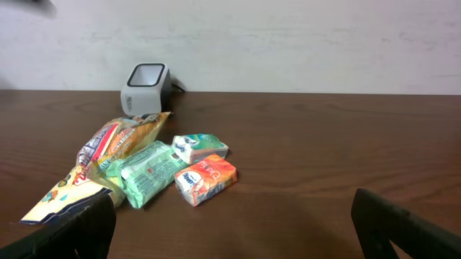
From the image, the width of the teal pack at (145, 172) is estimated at 0.088 m.
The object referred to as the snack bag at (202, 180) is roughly 0.076 m long.
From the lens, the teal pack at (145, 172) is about 0.304 m away.
